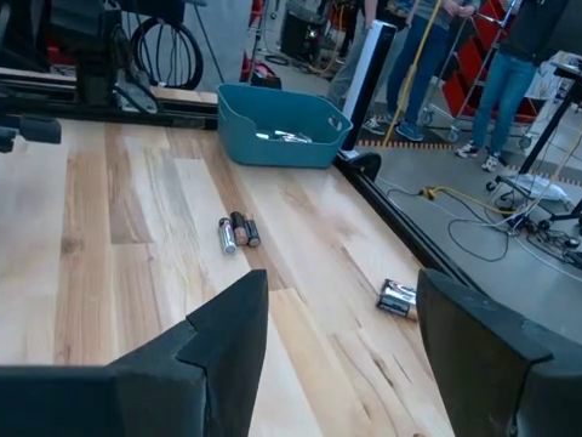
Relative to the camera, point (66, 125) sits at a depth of 56.2 centimetres.
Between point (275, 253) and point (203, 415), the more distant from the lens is point (275, 253).
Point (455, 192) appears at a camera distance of 290.4 centimetres.
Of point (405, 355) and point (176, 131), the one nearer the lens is point (405, 355).
